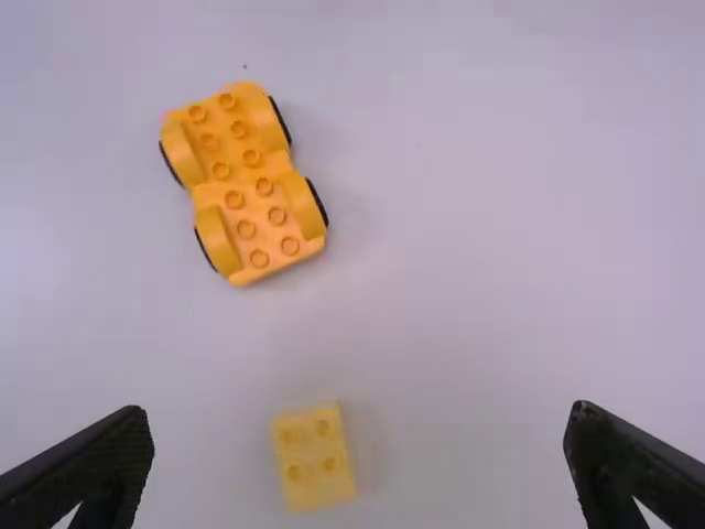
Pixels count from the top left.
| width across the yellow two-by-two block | 0.03 m |
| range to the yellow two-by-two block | 0.19 m |
